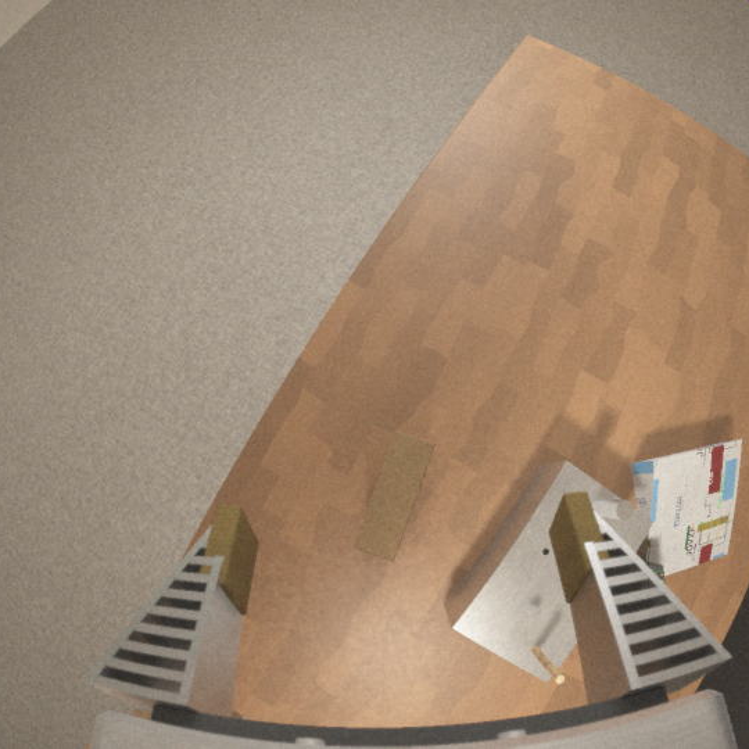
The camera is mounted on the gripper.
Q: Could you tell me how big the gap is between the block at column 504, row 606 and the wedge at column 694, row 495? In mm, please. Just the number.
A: 25
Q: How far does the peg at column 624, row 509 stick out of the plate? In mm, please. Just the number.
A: 46
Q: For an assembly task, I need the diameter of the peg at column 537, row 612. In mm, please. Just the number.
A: 9
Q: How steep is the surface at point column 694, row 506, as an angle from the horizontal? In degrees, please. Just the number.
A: 21
